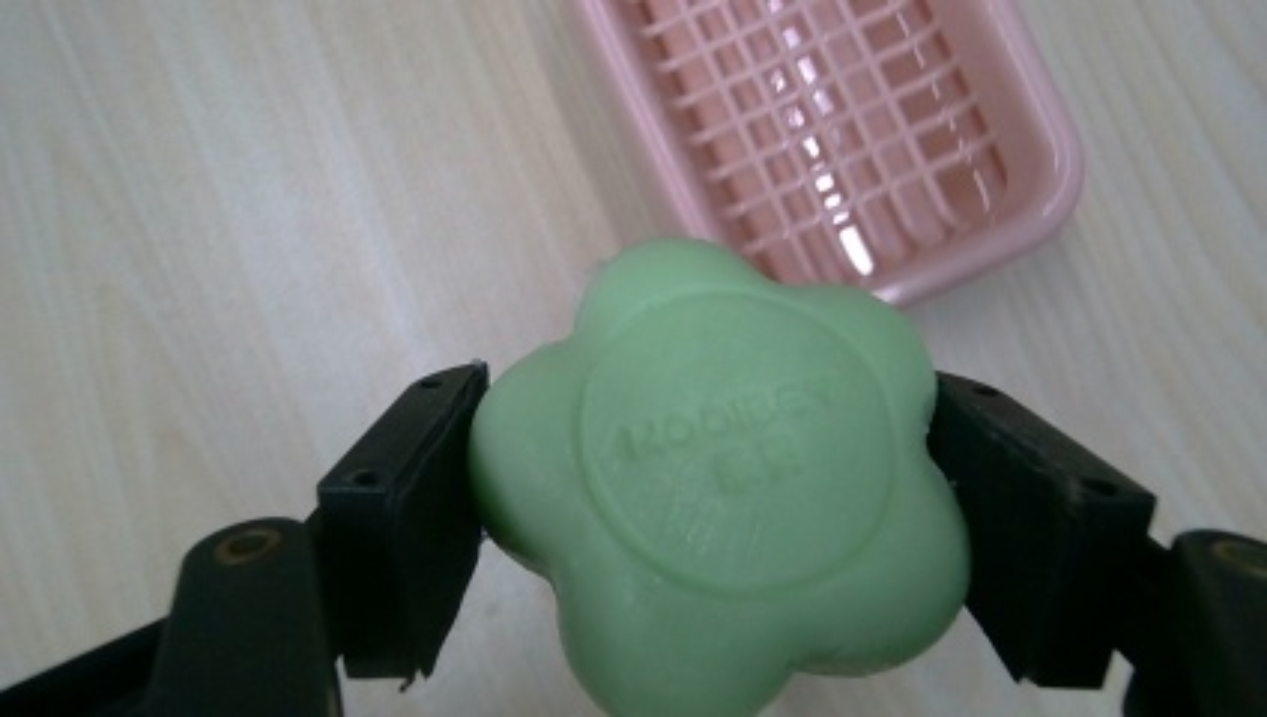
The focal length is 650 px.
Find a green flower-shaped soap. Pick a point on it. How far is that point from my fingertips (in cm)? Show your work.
Where the fingertips would meet: at (683, 395), depth ~ 11.2 cm
Green flower-shaped soap: at (709, 485), depth ~ 6.7 cm
Forward = object depth - fingertip depth = 6.7 - 11.2 = -4.5 cm
Right of the fingertips ~ -0.1 cm
Down from the fingertips ~ 0.7 cm
Distance = sqrt(forward**2 + right**2 + down**2) = sqrt((-4.5)**2 + (-0.1)**2 + 0.7**2) = 4.6 cm
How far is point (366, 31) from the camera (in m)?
0.177
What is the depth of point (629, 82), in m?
0.140
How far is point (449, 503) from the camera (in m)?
0.078
